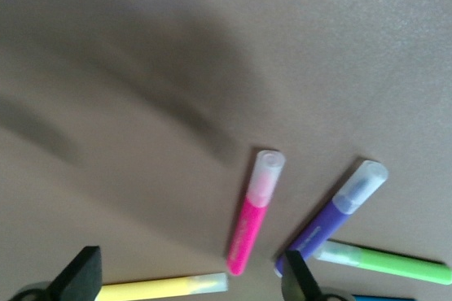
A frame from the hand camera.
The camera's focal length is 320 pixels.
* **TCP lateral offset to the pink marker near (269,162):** Right by 42 millimeters.
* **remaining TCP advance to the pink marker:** 14 millimeters.
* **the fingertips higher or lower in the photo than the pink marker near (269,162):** Lower.
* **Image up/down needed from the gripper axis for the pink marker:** Up.
